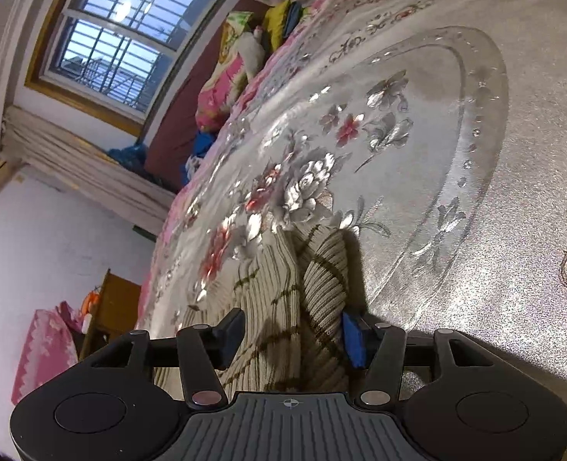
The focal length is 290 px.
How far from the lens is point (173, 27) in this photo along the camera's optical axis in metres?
1.740

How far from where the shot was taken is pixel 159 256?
1128 mm

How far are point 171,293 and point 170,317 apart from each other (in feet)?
0.221

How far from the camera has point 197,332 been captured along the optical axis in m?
0.091

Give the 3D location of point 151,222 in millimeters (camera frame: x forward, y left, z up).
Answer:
(2278, 1121, 77)

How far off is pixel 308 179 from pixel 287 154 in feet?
0.284

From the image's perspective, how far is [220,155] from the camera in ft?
2.463

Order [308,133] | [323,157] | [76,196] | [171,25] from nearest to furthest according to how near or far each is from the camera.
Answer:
1. [323,157]
2. [308,133]
3. [171,25]
4. [76,196]

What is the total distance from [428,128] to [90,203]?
2792mm

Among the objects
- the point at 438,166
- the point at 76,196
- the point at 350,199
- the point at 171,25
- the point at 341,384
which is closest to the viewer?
the point at 341,384

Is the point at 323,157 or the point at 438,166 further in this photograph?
the point at 323,157

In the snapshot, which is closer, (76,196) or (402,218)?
(402,218)

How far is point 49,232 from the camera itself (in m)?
1.789

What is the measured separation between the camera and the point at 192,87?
179.5 centimetres

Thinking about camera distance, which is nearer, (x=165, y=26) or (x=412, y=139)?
(x=412, y=139)

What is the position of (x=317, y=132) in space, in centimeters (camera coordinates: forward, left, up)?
(31.2, -3.8, 11.1)

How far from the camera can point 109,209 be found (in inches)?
85.68

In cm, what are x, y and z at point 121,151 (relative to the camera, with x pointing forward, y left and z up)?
(215.3, 140.6, 70.1)

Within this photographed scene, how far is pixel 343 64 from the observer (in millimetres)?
342

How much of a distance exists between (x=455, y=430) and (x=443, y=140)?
6.13 inches

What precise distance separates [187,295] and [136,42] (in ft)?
7.673

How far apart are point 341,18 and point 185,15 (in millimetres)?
1980

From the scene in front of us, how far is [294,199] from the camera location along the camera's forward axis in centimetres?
28.7
